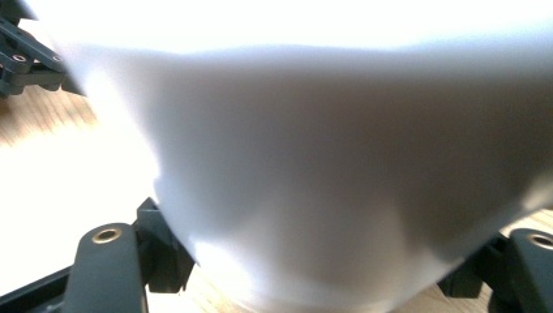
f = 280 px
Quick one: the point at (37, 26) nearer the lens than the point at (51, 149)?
No.

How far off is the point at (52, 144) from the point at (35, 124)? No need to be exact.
2 centimeters.

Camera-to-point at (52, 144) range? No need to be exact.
16 centimeters.

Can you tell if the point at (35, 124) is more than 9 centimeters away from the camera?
Yes.

